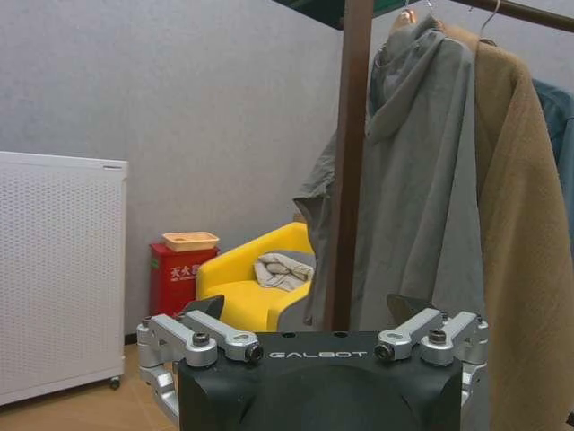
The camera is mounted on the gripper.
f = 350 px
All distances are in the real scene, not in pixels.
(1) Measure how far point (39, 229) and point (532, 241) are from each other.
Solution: 153.6 centimeters
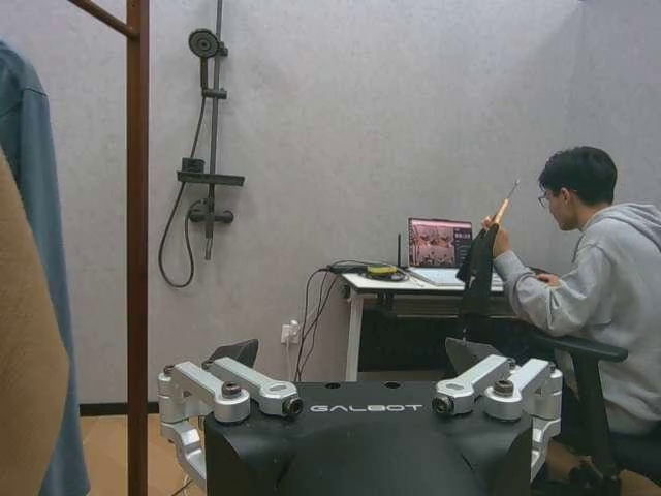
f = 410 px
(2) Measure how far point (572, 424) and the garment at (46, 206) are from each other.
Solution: 135.2 centimeters
